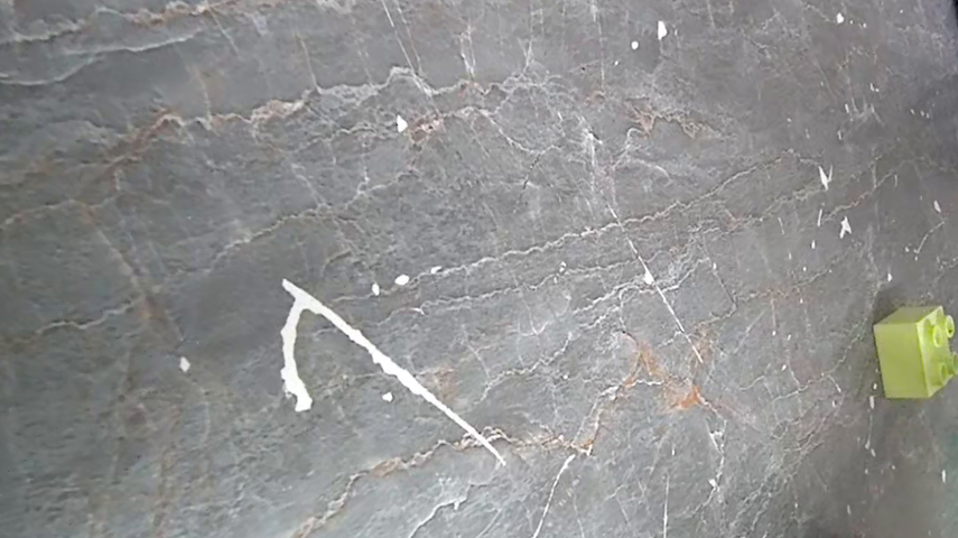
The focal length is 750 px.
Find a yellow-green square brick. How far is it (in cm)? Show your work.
Location: (917, 358)
Edge pixels: (911, 306), (924, 398)
Apparent size = √((924 − 911)² + (398 − 306)²) = 93 px
Physical size ≈ 3.8 cm
Distance from the camera = focal length × physical size / apparent size = 750 × 3.8 / 93 = 30.6 cm
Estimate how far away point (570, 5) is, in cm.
21.9
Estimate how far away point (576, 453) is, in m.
0.21
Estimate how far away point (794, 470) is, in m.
0.28
